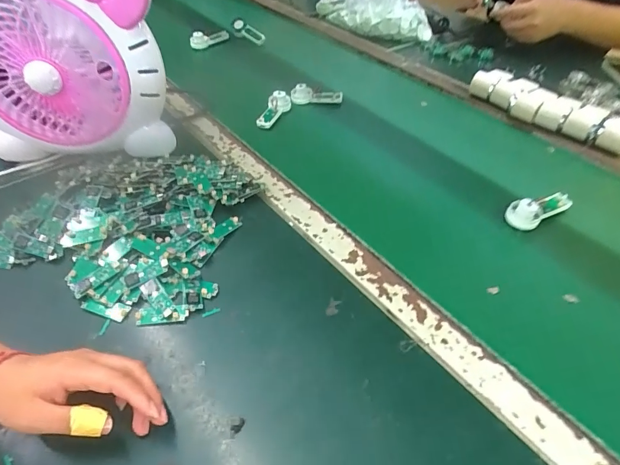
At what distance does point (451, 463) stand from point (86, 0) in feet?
1.908

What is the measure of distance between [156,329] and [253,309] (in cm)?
9.8

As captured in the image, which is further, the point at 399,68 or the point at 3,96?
the point at 399,68

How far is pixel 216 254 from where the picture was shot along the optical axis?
1.513 ft

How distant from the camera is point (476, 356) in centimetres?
37.4

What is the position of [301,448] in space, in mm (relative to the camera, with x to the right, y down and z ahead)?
(-7, 174, 317)

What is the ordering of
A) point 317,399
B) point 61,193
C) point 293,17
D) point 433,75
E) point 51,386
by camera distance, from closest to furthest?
point 51,386, point 317,399, point 61,193, point 433,75, point 293,17

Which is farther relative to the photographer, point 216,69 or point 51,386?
point 216,69

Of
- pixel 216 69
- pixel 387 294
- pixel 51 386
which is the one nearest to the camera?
pixel 51 386

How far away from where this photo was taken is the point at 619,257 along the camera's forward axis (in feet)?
1.520

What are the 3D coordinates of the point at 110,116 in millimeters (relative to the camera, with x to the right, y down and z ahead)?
(-275, -160, 541)

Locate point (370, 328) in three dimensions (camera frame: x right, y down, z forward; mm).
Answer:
(60, 96, 394)

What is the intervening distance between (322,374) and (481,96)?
1.952 ft

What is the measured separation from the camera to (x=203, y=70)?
0.929 m

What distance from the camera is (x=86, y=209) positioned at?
0.470m

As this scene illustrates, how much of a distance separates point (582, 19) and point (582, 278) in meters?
0.719

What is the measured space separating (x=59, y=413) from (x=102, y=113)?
0.406 m

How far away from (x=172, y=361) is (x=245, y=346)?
0.069m

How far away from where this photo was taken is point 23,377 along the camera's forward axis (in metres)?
0.297

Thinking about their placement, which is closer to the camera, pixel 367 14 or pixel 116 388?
pixel 116 388

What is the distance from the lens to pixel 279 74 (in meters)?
0.799

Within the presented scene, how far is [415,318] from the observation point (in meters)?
0.400

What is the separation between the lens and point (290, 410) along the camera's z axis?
13.21 inches
